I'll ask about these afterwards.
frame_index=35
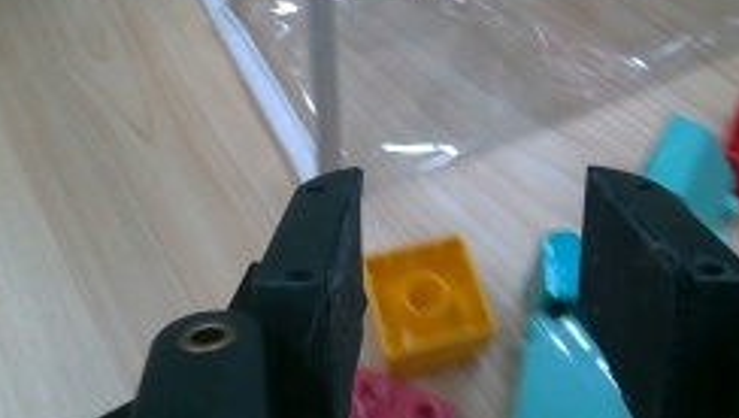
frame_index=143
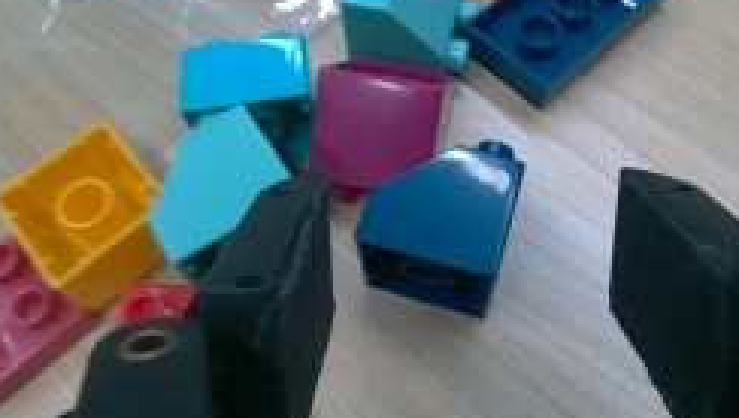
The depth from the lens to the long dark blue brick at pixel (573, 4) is 194 millimeters.
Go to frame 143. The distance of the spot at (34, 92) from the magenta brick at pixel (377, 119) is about 112 millimeters.
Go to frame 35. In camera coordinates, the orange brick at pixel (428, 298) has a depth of 192 millimeters.
